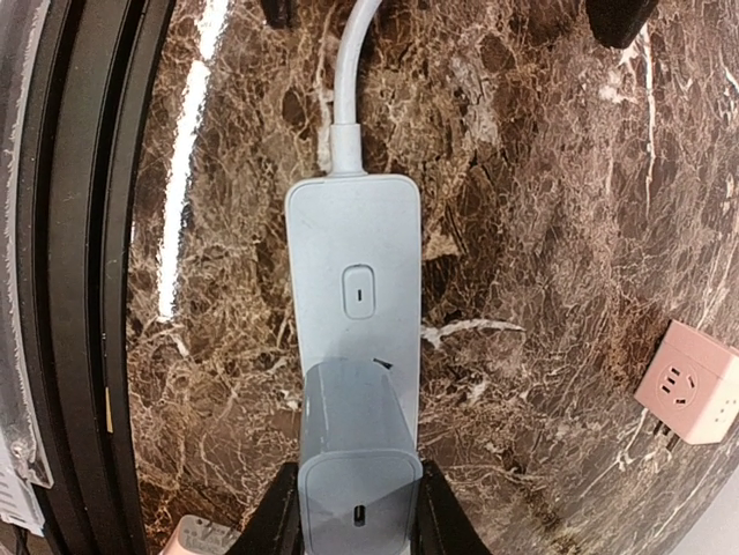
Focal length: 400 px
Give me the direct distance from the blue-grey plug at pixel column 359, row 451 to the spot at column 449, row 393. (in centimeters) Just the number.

12.0

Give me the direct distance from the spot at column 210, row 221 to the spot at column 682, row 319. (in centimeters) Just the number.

28.7

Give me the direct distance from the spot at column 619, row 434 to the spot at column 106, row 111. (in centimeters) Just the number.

35.2

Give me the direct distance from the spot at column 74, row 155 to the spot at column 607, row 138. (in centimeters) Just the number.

23.7

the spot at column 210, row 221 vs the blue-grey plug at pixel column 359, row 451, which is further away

spot at column 210, row 221

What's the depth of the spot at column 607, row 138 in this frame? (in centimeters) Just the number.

15.7

